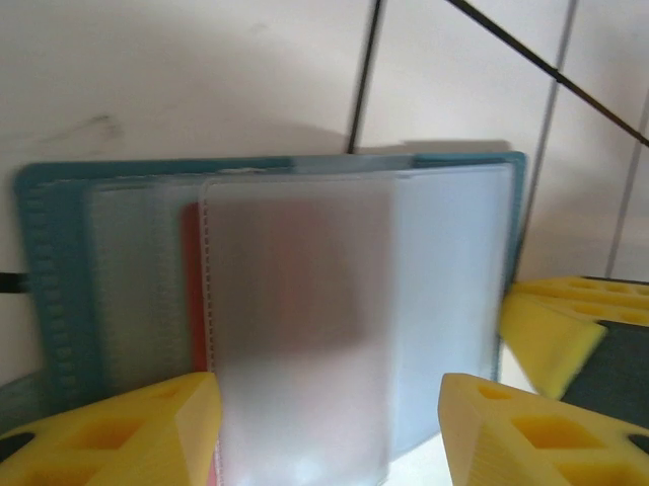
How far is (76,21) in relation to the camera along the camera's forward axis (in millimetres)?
75

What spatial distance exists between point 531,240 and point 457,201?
0.225 ft

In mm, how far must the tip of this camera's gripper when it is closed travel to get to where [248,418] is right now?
21

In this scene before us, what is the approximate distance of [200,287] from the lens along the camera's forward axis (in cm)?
8.7

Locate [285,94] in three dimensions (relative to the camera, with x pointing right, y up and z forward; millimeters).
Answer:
(-9, 38, 101)

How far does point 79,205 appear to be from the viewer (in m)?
0.077

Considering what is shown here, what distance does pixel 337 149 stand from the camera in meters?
0.112

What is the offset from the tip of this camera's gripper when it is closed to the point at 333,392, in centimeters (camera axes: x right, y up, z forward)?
(0.1, -0.6, 1.7)

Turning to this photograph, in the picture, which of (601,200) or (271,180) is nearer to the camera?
(271,180)

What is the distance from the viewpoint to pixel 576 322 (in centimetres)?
13.1

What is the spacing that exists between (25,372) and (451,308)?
118mm

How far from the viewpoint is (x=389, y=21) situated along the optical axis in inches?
4.52

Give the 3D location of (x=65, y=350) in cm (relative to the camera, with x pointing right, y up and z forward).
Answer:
(-5.2, -2.1, 8.1)

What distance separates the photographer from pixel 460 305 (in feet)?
0.459

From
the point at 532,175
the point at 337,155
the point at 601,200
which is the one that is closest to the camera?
the point at 337,155

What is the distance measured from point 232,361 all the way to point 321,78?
0.075 m

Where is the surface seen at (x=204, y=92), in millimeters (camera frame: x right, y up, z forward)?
(-26, 34, 89)

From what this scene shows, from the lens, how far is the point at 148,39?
8.2 cm

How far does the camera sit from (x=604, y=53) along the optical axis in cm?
18.7

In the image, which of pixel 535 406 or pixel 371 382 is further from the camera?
pixel 371 382

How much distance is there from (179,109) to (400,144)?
0.067m

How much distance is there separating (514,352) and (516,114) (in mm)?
92

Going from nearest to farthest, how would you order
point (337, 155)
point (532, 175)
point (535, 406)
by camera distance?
point (535, 406) < point (337, 155) < point (532, 175)

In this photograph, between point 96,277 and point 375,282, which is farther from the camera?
point 375,282

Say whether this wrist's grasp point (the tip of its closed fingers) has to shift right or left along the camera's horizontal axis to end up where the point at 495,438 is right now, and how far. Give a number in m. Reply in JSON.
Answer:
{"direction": "right", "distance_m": 0.027}

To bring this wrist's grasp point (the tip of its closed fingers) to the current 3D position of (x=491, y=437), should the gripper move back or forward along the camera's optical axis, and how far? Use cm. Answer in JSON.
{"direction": "back", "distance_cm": 2.7}

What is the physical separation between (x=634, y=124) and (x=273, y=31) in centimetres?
21.9
